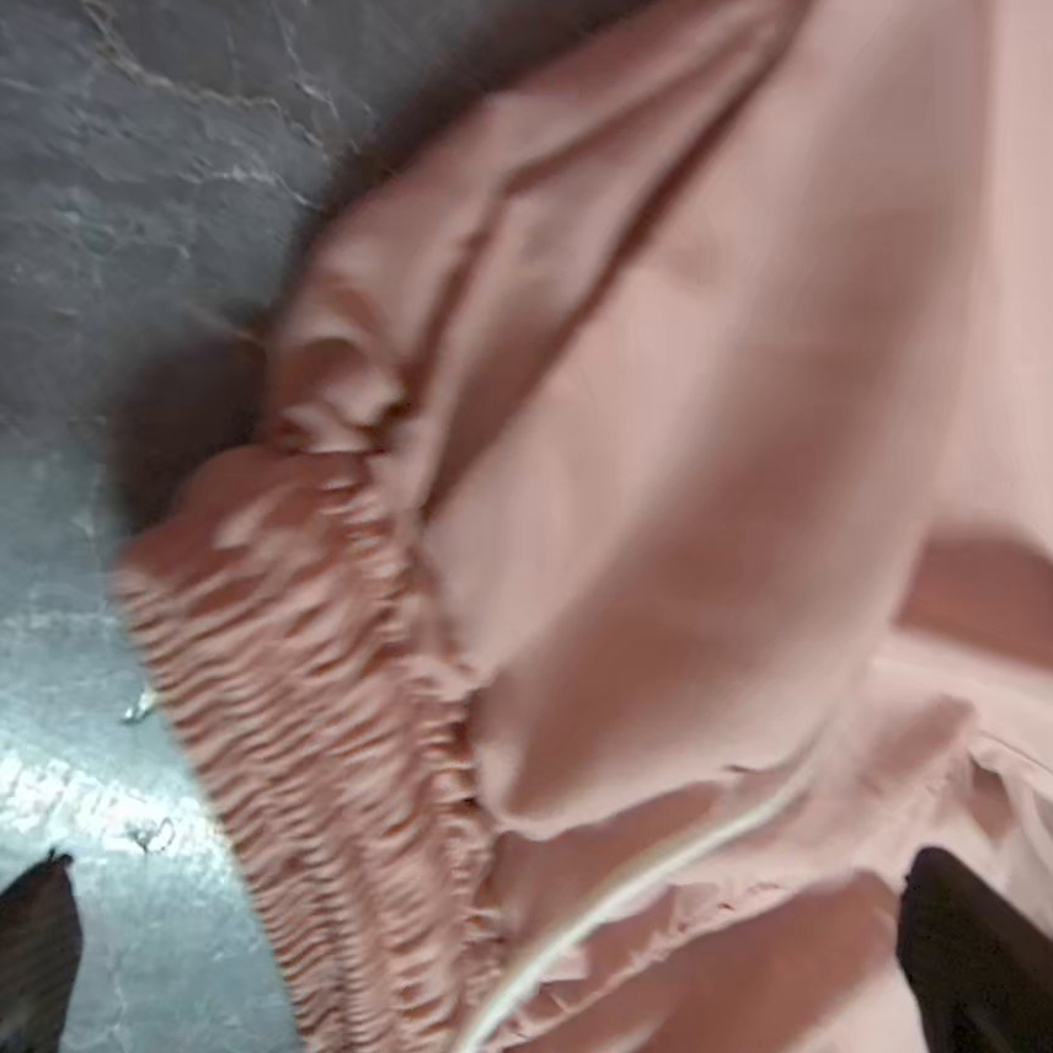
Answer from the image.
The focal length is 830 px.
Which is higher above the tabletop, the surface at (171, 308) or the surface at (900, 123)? The surface at (900, 123).
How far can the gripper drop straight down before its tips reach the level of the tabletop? ~7.8 centimetres.
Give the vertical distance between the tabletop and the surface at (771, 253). ~1.9 centimetres.
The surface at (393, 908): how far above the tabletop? ~2.3 centimetres.
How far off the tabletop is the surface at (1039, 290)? ~1.8 centimetres.
